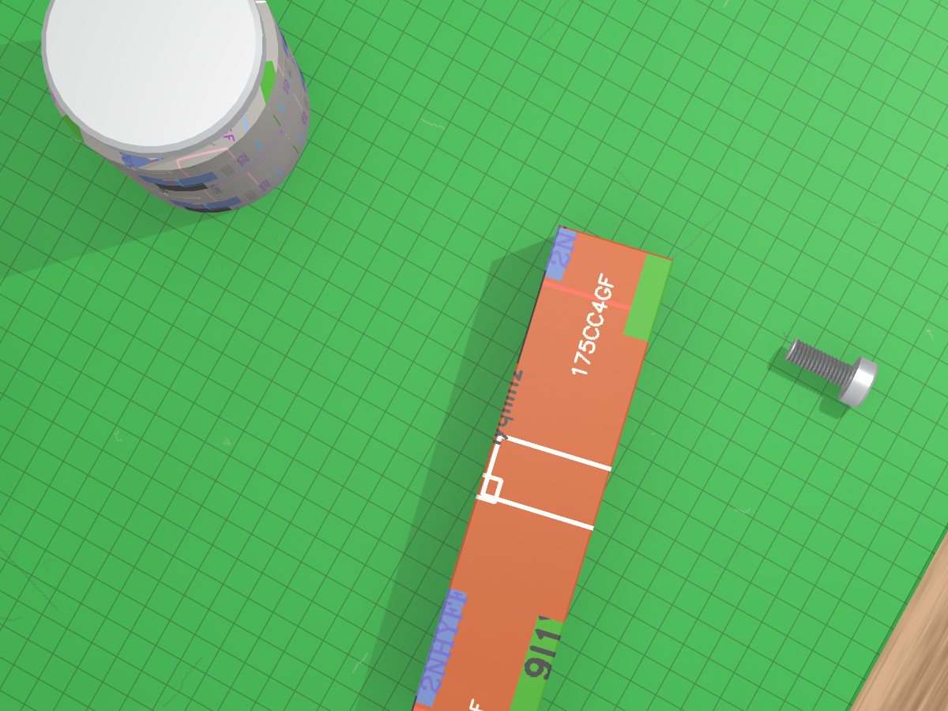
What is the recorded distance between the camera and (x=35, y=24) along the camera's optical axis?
31.80 inches

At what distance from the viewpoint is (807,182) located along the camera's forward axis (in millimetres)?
801

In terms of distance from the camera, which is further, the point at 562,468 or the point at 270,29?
the point at 562,468

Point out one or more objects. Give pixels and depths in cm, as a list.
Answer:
- bolt (836, 371): 78.5 cm

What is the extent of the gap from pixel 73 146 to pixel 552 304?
0.666 feet

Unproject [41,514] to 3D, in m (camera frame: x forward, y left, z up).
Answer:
(0.798, 0.170, -0.062)

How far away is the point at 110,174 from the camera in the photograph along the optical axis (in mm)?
804

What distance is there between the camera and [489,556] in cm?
75.7

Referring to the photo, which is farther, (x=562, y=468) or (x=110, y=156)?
(x=562, y=468)

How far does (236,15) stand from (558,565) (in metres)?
0.238

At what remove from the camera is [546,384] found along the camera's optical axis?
2.495 feet

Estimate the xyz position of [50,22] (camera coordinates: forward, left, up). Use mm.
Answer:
(661, 138, 108)

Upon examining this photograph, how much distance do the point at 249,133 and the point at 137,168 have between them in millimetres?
39

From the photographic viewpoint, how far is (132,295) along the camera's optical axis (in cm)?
80.2

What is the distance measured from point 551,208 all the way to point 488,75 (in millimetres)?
59

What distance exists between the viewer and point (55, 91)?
661 millimetres

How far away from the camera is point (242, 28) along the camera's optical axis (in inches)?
26.01
